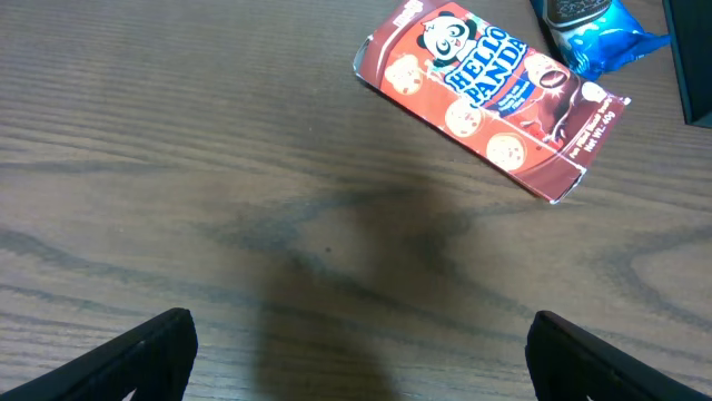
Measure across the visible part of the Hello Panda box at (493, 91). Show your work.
Actual size ~ 13.6 cm
Opposite edges: (384, 23), (594, 155)
Size in pixels = sqrt((594 - 384)**2 + (155 - 23)**2) = 248 px
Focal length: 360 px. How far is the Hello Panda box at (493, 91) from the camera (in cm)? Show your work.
Distance from the camera = focal length * actual size / size in pixels = 360 * 13.6 / 248 = 19.7 cm
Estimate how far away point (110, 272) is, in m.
0.193
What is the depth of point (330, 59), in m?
0.251
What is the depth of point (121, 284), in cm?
19.1
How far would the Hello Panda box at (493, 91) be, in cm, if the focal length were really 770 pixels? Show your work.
Distance from the camera = focal length * actual size / size in pixels = 770 * 13.6 / 248 = 42.2 cm
